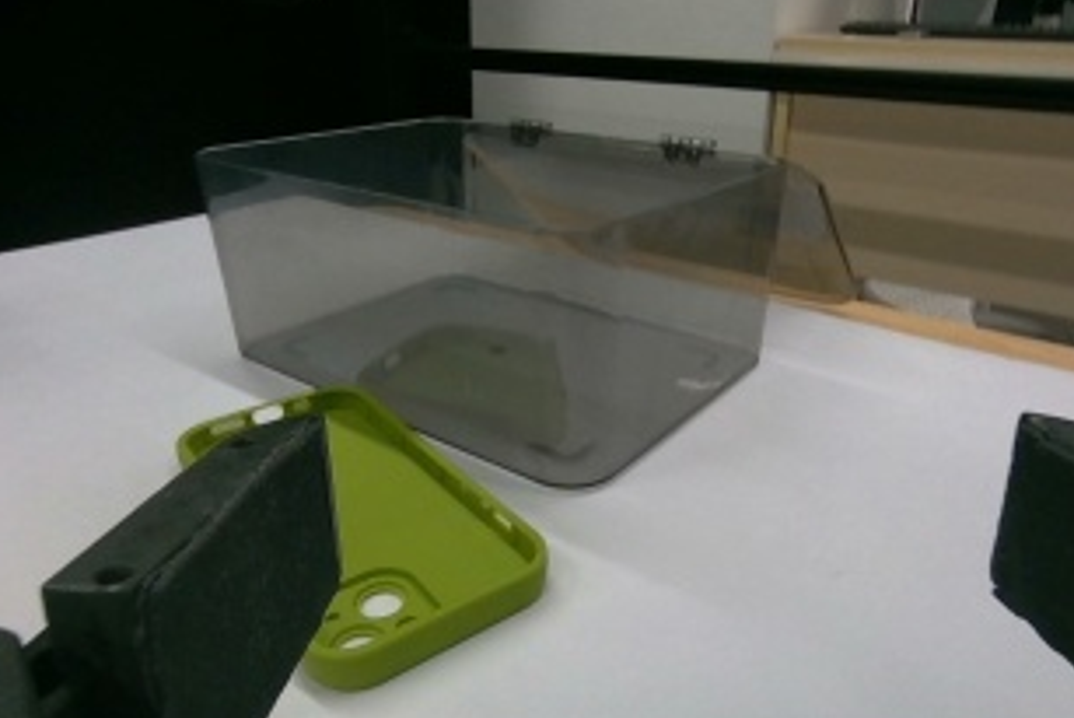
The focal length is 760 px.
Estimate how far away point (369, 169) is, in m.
0.425
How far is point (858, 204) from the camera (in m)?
1.415
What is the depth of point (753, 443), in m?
0.314
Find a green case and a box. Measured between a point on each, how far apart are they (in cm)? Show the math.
Green case: pixel (442, 551), depth ≈ 24.4 cm
Box: pixel (509, 274), depth ≈ 25.2 cm
Offset in the image plane ≈ 9.2 cm
Depth offset = 25.2 - 24.4 = 0.8 cm
Distance = √(offset in the image plane² + depth offset²) = √(9.2² + 0.8²) = 9.2 cm
